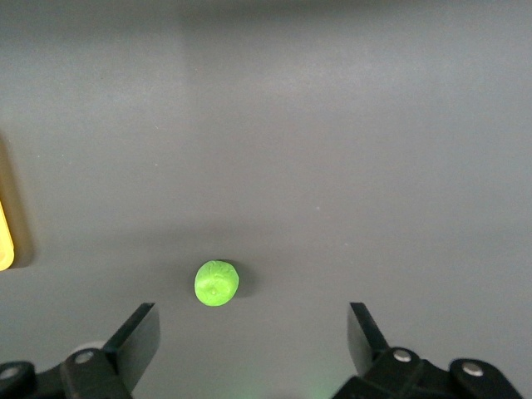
What would you say the width of the apple is?
around 7.6 centimeters
Let me know the depth of the apple.
around 53.9 centimeters
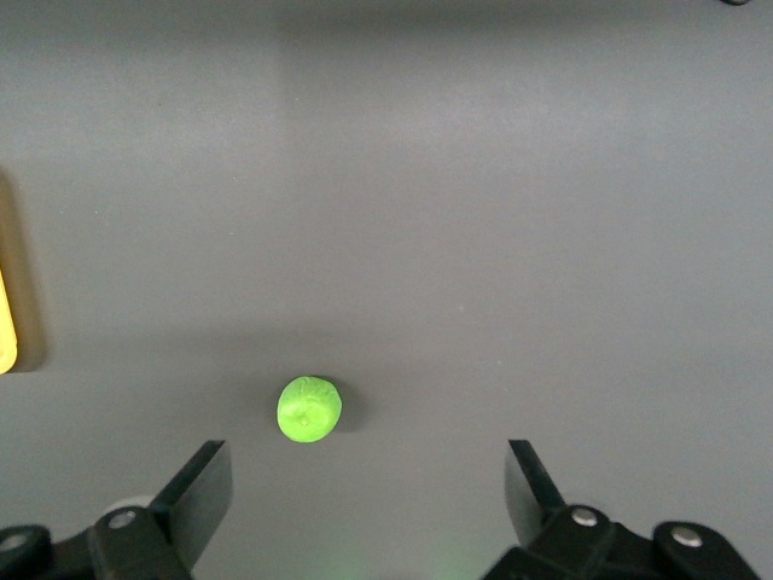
What would you say the width of the textured green apple is?
around 7.7 centimeters
Let me know the depth of the textured green apple.
around 54.1 centimeters
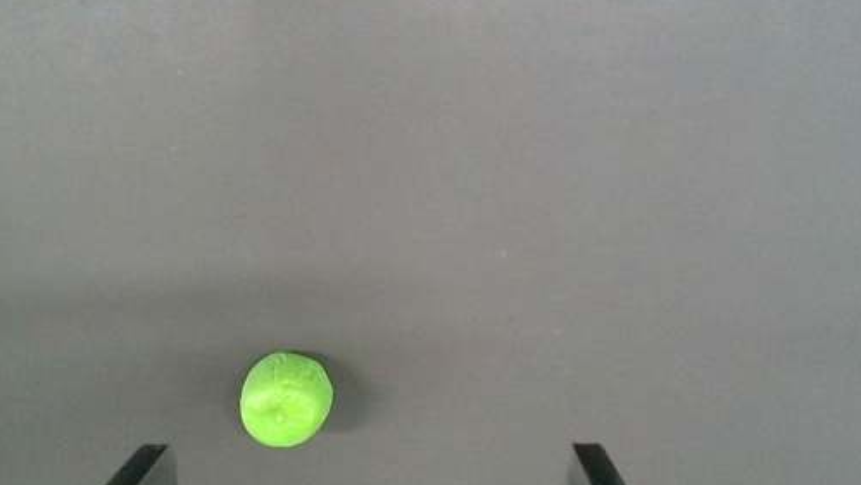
Let me know the depth of the apple.
around 53.9 centimeters
